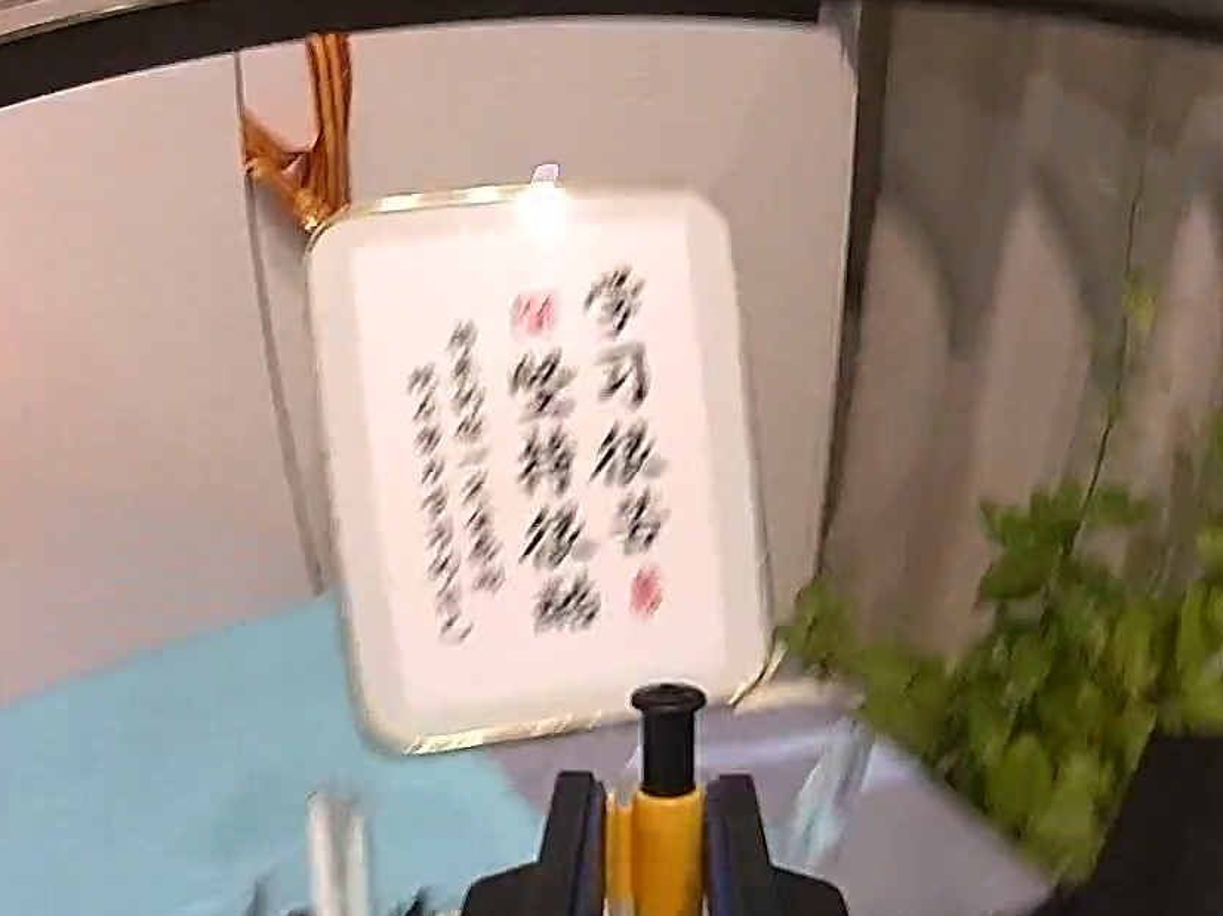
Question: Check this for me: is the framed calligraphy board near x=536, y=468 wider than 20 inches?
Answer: no

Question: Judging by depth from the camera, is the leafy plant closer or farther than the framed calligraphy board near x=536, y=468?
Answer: farther

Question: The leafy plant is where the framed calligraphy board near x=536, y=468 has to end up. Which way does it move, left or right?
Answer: right

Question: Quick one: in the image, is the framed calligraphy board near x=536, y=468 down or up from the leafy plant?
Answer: up

